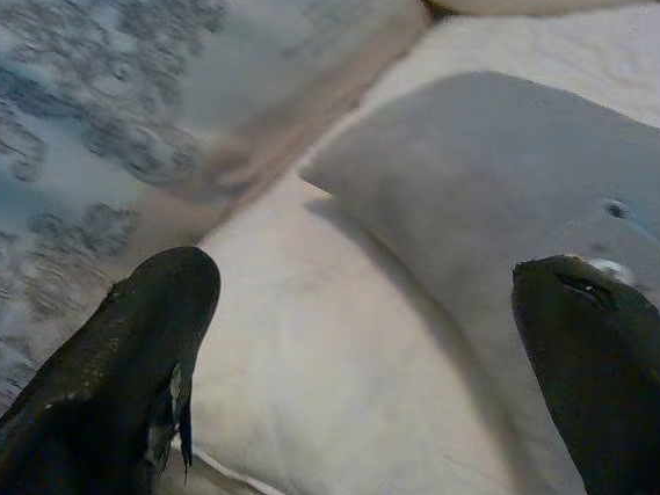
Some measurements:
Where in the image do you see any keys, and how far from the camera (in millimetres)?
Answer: I can't spot any keys.
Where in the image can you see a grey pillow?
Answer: (508, 191)
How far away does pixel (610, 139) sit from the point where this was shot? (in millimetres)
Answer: Estimated at 342 mm.
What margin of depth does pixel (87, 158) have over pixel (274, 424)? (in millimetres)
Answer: It's 102 mm farther away.
